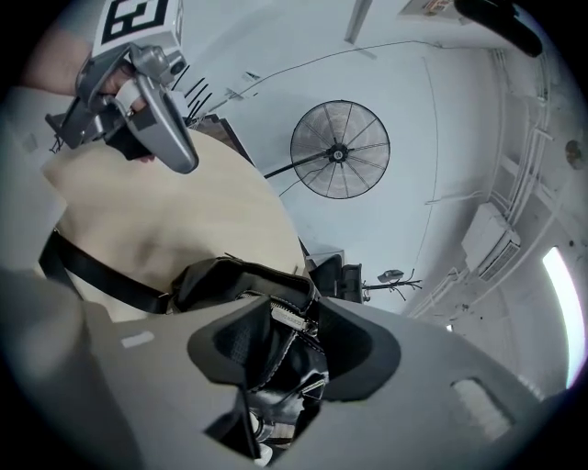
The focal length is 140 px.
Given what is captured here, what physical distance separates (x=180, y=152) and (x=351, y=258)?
8.838 feet

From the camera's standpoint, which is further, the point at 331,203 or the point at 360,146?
the point at 331,203

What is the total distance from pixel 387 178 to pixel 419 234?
1.192 m

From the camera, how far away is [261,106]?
1024 millimetres

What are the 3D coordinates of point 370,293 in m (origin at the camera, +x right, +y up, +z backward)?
(2.046, -1.679, -3.234)

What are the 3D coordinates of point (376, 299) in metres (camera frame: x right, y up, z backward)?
(2.427, -2.048, -3.490)

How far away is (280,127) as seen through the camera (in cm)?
115.7

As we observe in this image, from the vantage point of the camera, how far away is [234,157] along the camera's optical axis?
1.348 ft

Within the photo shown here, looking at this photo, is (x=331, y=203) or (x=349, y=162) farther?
(x=331, y=203)

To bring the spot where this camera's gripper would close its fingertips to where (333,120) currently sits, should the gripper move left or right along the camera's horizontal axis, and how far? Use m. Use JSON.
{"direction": "right", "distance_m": 0.296}

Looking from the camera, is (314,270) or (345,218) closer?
(314,270)

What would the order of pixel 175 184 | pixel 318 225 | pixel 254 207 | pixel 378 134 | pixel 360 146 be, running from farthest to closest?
pixel 318 225
pixel 360 146
pixel 378 134
pixel 254 207
pixel 175 184

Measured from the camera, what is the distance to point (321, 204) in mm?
1739

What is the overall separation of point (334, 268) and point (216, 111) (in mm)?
1686

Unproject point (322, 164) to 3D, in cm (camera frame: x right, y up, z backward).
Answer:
(24.7, 55.9, -110.3)

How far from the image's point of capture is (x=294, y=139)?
0.981 metres

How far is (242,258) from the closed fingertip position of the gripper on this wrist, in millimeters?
313

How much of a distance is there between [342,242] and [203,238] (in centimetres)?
215.4

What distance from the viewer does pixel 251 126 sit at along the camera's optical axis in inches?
46.34

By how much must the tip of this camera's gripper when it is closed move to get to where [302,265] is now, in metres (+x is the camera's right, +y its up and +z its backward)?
(0.055, -0.138, -0.627)

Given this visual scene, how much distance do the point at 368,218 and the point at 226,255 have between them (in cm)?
186.5

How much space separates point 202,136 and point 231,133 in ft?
4.438

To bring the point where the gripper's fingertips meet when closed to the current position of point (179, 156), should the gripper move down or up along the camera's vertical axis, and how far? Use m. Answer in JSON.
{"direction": "up", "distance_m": 0.123}

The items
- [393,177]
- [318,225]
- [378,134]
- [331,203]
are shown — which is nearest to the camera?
[378,134]

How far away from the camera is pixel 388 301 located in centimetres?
349.1

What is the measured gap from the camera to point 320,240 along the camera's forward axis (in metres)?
2.242

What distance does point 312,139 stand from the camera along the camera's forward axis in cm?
97.7
